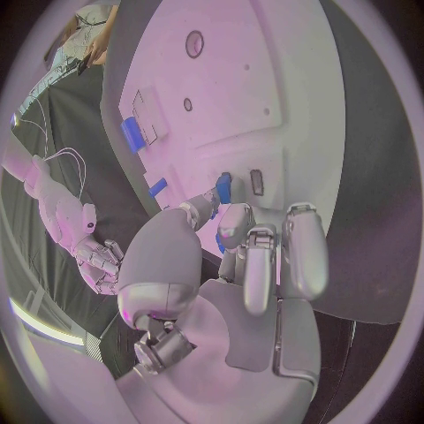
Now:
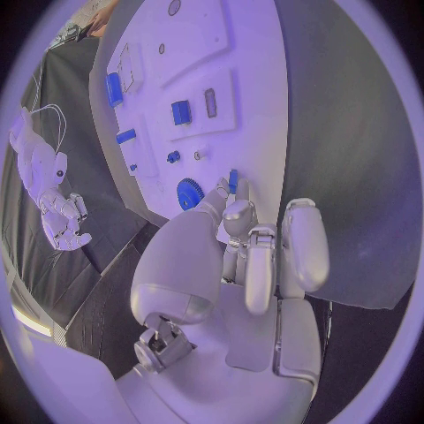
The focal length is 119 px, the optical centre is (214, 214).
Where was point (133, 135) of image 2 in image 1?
[165, 184]
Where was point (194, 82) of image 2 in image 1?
[237, 156]
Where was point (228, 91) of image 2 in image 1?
[278, 177]
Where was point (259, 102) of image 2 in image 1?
[308, 188]
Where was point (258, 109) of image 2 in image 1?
[306, 194]
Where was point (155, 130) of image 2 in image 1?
[190, 184]
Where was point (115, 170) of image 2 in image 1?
[142, 197]
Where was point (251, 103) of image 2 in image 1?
[299, 188]
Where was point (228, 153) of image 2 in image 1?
[271, 221]
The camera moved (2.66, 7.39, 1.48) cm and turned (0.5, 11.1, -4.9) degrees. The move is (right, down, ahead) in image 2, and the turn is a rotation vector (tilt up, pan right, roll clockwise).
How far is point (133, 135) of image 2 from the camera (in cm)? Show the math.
Same point in image 1: (165, 184)
Lens distortion: too large to triangulate
Estimated depth ≈ 19.1 cm
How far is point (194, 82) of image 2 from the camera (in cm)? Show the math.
Same point in image 1: (237, 156)
Lens distortion: too large to triangulate
Estimated depth ≈ 10.2 cm
